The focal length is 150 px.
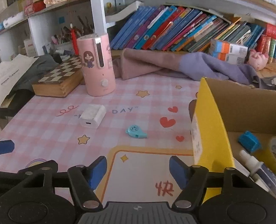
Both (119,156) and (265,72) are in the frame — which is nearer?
(119,156)

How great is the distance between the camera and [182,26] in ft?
1.70

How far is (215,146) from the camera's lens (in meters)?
0.15

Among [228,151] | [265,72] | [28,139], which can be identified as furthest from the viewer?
[265,72]

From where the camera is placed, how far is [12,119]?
0.37 metres

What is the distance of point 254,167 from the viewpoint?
19.2 centimetres

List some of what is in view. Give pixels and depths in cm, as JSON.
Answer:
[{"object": "yellow cardboard box", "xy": [209, 133], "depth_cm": 18.3}, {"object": "white tube", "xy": [255, 167], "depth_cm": 19.2}, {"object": "blue block", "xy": [249, 141], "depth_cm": 24.0}, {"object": "white charger block", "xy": [92, 116], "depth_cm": 31.5}]

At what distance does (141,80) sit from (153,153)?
10.72 inches

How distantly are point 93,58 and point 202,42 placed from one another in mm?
431

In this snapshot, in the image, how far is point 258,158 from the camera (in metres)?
0.23

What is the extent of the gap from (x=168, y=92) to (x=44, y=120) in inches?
13.48

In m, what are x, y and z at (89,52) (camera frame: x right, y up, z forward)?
(-0.114, 0.145, 0.342)

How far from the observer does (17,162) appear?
251 millimetres

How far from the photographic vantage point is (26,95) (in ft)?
1.54

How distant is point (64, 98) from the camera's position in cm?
42.7

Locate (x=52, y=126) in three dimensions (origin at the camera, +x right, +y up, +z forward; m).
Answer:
(-0.205, -0.033, 0.336)

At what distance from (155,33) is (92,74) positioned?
33.1cm

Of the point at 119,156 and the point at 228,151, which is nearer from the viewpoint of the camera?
the point at 228,151
